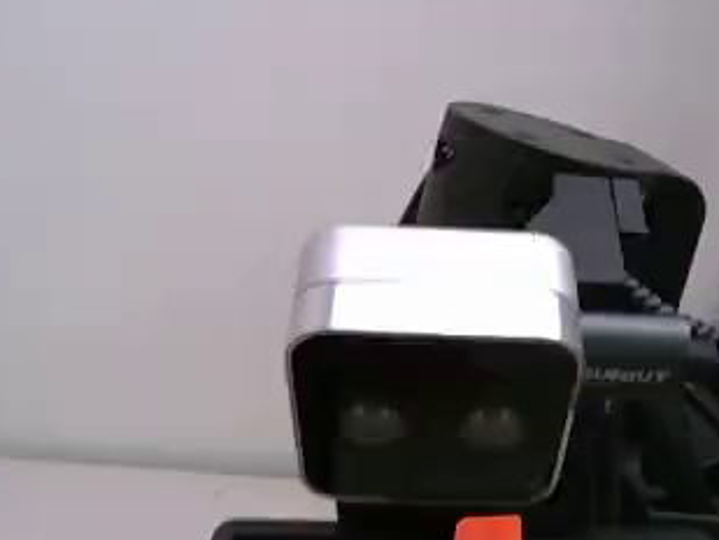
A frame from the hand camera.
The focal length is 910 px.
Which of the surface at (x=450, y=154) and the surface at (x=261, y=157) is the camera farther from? the surface at (x=261, y=157)
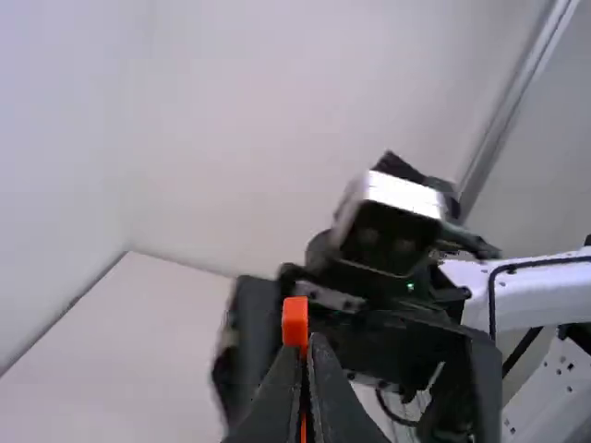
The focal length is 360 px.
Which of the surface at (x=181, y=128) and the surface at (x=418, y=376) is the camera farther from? the surface at (x=181, y=128)
